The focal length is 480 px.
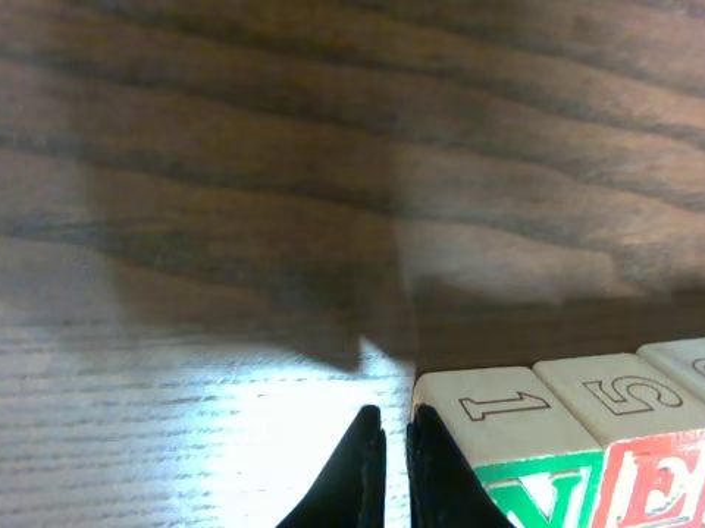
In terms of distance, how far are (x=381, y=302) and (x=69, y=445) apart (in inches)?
2.74

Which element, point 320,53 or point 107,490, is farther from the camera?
point 107,490

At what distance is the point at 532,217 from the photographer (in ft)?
0.330

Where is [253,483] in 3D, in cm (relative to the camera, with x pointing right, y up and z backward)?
(-2.3, -5.1, -11.2)

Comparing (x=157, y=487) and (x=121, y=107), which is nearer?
(x=121, y=107)

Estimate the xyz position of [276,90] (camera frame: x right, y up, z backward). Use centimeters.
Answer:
(-1.3, 3.0, -8.5)

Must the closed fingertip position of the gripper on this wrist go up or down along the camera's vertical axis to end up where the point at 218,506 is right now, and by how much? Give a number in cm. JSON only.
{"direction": "down", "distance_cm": 2.2}

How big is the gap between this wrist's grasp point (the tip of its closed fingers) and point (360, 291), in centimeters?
2.9

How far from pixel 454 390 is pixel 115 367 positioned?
0.069 m

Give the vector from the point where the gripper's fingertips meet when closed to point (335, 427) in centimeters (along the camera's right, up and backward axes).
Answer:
(-1.1, -0.4, -1.5)

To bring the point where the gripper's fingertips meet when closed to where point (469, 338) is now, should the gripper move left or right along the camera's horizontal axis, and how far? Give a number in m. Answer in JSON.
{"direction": "right", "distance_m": 0.020}

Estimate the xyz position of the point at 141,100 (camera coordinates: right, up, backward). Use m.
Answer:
(-0.035, 0.027, -0.082)

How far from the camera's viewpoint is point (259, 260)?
0.094 m

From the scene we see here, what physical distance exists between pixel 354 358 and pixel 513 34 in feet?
0.239

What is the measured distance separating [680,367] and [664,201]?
0.040 m

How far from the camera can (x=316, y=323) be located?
0.331ft

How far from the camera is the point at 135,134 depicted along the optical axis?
0.274 ft

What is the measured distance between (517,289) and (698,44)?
0.064 m

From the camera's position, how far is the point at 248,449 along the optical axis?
0.356ft

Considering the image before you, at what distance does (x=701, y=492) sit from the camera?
0.093 metres

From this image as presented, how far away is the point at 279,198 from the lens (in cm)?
9.1

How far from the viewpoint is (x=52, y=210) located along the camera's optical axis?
8.6cm

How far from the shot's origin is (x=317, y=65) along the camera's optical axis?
0.277 ft

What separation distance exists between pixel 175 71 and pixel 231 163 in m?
0.017
